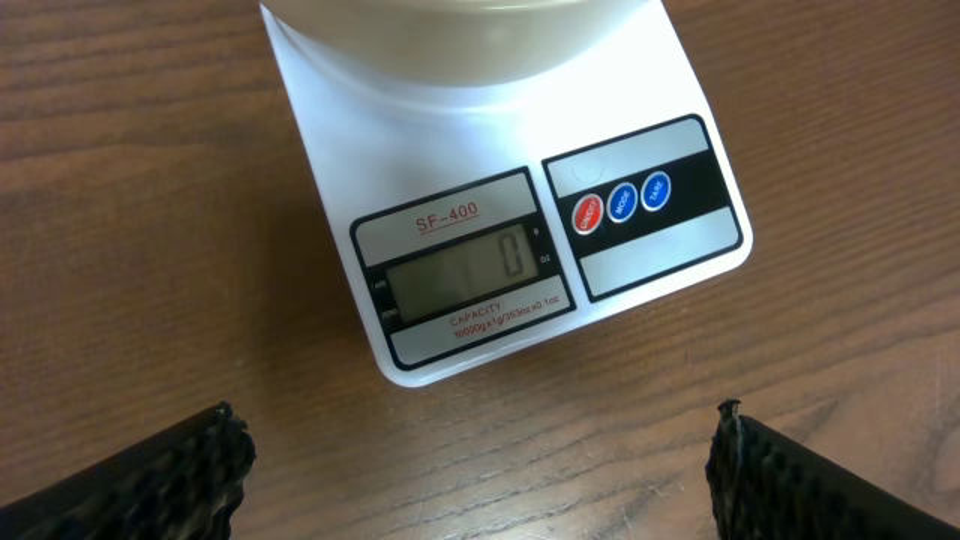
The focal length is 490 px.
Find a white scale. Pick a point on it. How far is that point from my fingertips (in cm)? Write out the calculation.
Where the fingertips would meet: pixel (478, 443), depth: about 9.5 cm
White scale: pixel (531, 197), depth: about 17.7 cm
Forward = object depth - fingertip depth = 17.7 - 9.5 = 8.2 cm
Right of the fingertips: about 1.8 cm
Down from the fingertips: about -6.0 cm
Distance = sqrt(forward^2 + right^2 + down^2) = sqrt(8.2^2 + 1.8^2 + (-6.0)^2) = 10.3 cm
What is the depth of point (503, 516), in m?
0.176
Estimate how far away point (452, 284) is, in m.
0.172
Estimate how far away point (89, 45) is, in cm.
19.3
